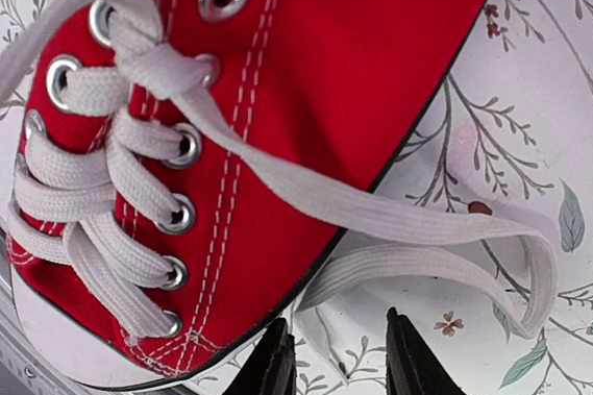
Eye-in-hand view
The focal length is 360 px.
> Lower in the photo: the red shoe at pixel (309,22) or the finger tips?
the finger tips
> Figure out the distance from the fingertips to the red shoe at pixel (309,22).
roughly 82 mm
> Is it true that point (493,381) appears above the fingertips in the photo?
no
